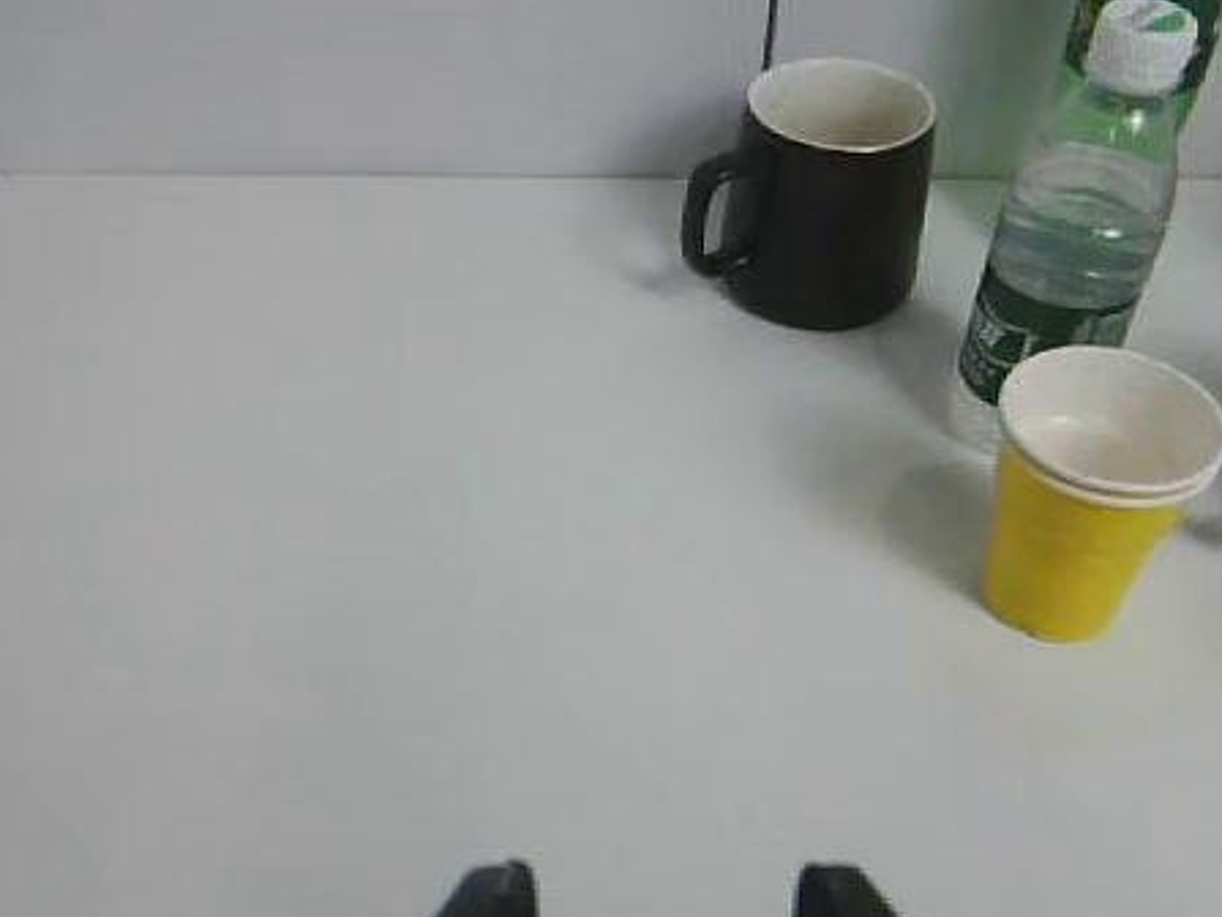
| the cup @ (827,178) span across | 10 cm |
